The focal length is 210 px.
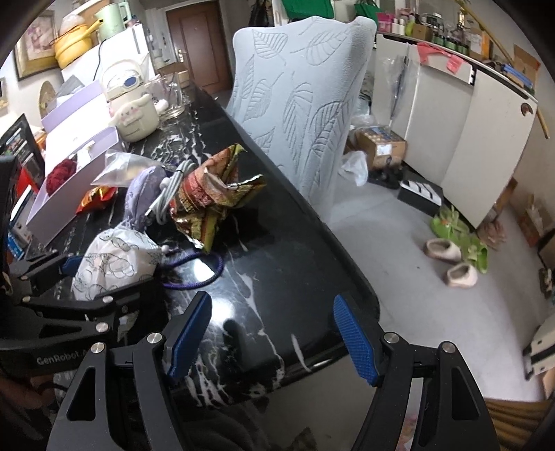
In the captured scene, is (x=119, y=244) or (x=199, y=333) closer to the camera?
(x=199, y=333)

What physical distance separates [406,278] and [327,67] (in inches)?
37.79

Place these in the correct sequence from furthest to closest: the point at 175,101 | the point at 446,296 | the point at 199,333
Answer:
1. the point at 446,296
2. the point at 175,101
3. the point at 199,333

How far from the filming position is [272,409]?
61.2 cm

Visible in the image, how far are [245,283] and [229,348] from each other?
1.88 inches

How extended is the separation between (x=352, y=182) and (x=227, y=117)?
44.87 inches

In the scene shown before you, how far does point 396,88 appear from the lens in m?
1.00

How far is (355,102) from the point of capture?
0.27 meters

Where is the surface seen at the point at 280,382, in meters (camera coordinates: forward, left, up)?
(0.112, -0.005, -0.091)

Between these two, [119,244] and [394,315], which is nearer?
[119,244]

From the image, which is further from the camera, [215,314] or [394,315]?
[394,315]

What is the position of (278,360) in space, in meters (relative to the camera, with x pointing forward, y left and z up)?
(0.116, -0.003, -0.076)

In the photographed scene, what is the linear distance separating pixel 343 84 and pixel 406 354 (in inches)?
13.15

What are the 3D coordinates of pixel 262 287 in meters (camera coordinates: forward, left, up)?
(0.147, 0.007, -0.036)

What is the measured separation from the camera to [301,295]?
0.467ft

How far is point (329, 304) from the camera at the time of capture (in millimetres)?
136

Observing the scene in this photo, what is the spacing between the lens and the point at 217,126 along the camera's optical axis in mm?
333

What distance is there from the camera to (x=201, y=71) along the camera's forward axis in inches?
108.47

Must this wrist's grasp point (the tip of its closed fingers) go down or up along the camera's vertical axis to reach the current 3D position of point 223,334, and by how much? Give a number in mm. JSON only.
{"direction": "down", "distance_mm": 28}

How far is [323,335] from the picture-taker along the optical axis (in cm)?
12.4

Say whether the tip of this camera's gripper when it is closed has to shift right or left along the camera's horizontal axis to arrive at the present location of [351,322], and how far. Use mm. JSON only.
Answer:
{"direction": "right", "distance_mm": 35}

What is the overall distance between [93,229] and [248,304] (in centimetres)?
23.6

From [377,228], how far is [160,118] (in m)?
1.10

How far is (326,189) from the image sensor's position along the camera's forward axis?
380 millimetres

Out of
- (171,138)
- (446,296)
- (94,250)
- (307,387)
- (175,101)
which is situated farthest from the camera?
(446,296)

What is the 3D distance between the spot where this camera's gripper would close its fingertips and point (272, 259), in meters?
0.04

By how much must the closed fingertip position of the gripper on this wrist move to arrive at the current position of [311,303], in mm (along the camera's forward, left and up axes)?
(9, -25, -8)
